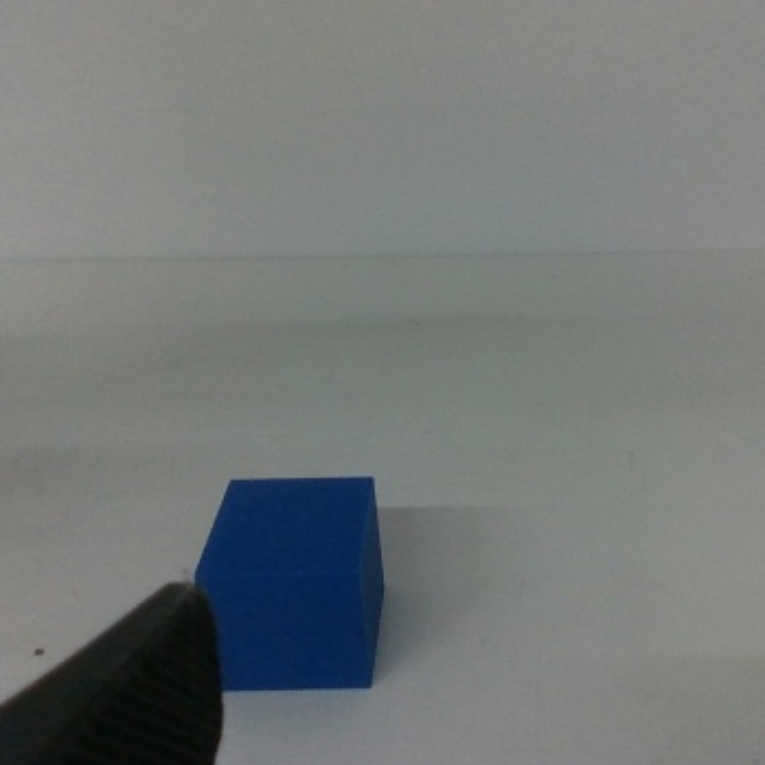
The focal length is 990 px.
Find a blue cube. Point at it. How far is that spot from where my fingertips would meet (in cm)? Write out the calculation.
Where the fingertips would meet: at (513, 666), depth ≈ 11.9 cm
Blue cube: at (297, 581), depth ≈ 28.9 cm
Forward = object depth − fingertip depth = 28.9 − 11.9 = 17.0 cm
Right of the fingertips ≈ -5.3 cm
Down from the fingertips ≈ 2.1 cm
Distance = √(forward² + right² + down²) = √(17.0² + (-5.3)² + 2.1²) = 17.9 cm
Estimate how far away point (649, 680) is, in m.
0.32
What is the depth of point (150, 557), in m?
0.38
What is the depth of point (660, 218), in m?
0.61
